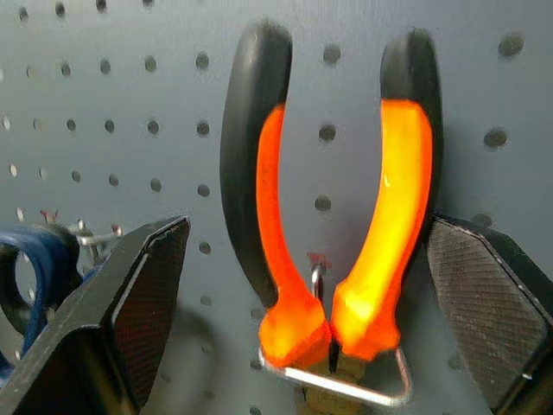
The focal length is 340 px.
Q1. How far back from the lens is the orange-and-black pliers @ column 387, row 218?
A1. Roughly 8.7 centimeters from the viewpoint.

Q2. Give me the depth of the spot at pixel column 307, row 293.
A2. Looks like 9.2 centimeters.

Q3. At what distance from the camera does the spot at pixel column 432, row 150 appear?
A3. That's 8.1 centimeters.

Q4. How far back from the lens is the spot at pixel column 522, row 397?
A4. Roughly 6.3 centimeters from the viewpoint.

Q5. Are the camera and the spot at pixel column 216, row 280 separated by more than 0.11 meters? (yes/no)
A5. Yes

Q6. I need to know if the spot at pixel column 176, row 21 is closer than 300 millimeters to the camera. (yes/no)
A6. Yes

